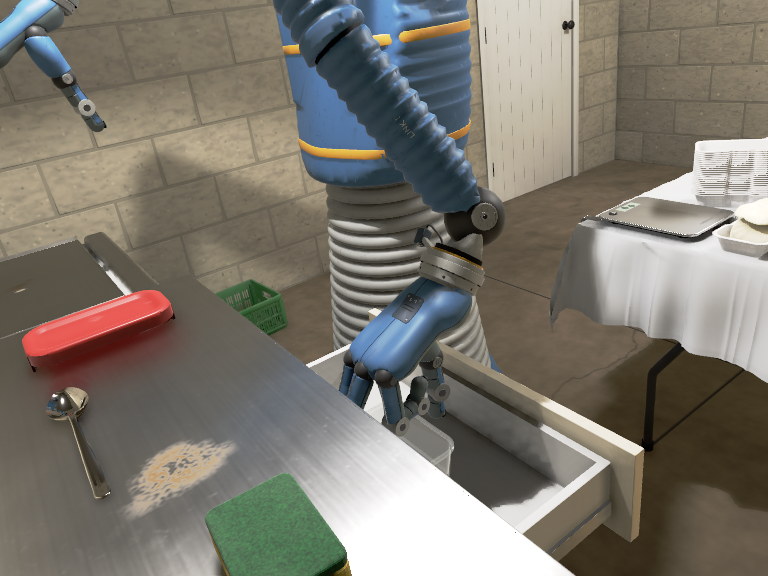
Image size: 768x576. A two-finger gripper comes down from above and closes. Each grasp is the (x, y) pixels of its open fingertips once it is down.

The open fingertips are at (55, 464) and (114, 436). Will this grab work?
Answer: Yes

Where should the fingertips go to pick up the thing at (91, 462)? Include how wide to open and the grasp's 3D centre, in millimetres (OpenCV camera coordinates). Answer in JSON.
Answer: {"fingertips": [[66, 454], [101, 438]], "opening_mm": 31, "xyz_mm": [-273, 144, 530]}

